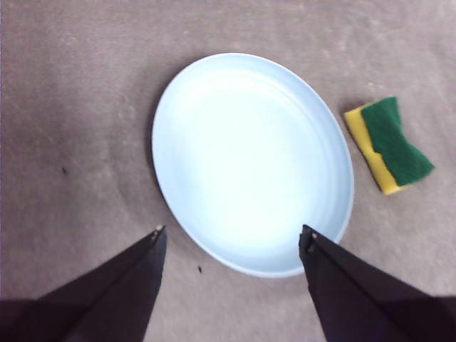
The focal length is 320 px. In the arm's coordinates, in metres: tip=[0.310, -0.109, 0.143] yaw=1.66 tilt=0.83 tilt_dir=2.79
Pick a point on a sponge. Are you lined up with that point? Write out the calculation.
Sponge: pixel (396, 163)
Where the gripper would land, going straight down: (159, 266)
Offset right in the picture ≈ 0.255 m
Offset up in the picture ≈ 0.118 m
Picture right, in the arm's axes = (cos(yaw), sin(yaw)) = (cos(1.66), sin(1.66)) = (-0.089, 0.996)
Picture up, in the arm's axes = (-sin(yaw), cos(yaw)) = (-0.996, -0.089)
Move = offset right × picture right + offset up × picture up = 0.255 × (-0.089, 0.996) + 0.118 × (-0.996, -0.089) = (-0.140, 0.243) m
New position = tip + move = (0.310, -0.109) + (-0.140, 0.243) = (0.170, 0.134) m
Length of the move = √((-0.140)² + 0.243²) = 0.280 m
Lined up (within 0.02 m)? 0.280 ≥ 0.02, so no
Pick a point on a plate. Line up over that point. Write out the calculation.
Plate: pixel (252, 163)
Where the gripper would land, going straight down: (159, 266)
Offset right in the picture ≈ 0.079 m
Offset up in the picture ≈ 0.094 m
Picture right, in the arm's axes = (cos(yaw), sin(yaw)) = (cos(1.66), sin(1.66)) = (-0.089, 0.996)
Picture up, in the arm's axes = (-sin(yaw), cos(yaw)) = (-0.996, -0.089)
Move = offset right × picture right + offset up × picture up = 0.079 × (-0.089, 0.996) + 0.094 × (-0.996, -0.089) = (-0.101, 0.070) m
New position = tip + move = (0.310, -0.109) + (-0.101, 0.070) = (0.209, -0.039) m
Length of the move = √((-0.101)² + 0.070²) = 0.123 m
Lined up already (within 0.02 m)? 0.123 ≥ 0.02, so no
